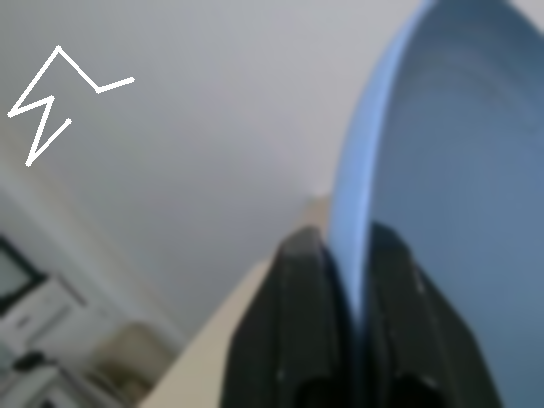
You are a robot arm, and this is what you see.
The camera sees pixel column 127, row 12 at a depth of 33.4 inches.
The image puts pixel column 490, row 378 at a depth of 2.4 inches.
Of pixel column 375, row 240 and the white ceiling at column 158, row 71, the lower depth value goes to pixel column 375, row 240.
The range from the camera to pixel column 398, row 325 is 2.5 inches.
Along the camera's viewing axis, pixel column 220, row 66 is 32.3 inches out.
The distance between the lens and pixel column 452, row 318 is 2.5 inches.
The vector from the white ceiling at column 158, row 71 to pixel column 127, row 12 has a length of 4.6 inches.
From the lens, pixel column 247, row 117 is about 33.7 inches away.
